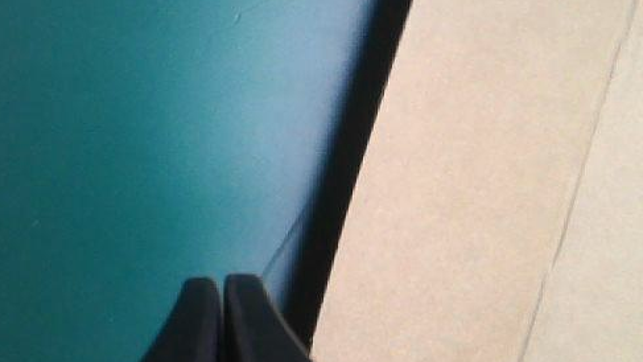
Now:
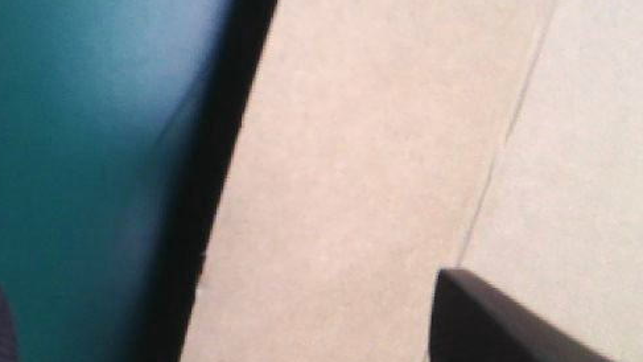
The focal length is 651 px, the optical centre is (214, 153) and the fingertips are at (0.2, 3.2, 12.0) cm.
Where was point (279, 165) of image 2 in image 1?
[366, 277]
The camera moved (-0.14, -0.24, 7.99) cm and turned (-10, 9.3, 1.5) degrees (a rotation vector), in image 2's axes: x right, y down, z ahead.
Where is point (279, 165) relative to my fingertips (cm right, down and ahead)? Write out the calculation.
Same point in image 1: (366, 277)
Lens distortion: small
Without the rotation = (366, 277) rotated by (10, -9.3, -1.5) degrees = (257, 158)
Disparity in x = 257 - 279 = -22 px
Pixels from centre = 257 - 214 = 43 px
Depth = (focal length * move right - pixels from centre * move ahead) / disparity = (651 * (-0.14) - 43 * 7.99) / (-22) = (-91.14 - 343.57) / (-22) = -434.71 / (-22) = 19.8 cm
Right of the camera = (x - centre x) * depth / focal length = (279 - 214) * 19.8 / 651 = 2.0 cm
Down from the camera = (y - centre y) * depth / focal length = (165 - 153) * 19.8 / 651 = 0.4 cm
Offset = (right, down, depth) - fingertips = (2.0, 0.4, 19.8) - (0.2, 3.2, 12.0) = (1.8, -2.8, 7.8) cm
Between the fingers? no
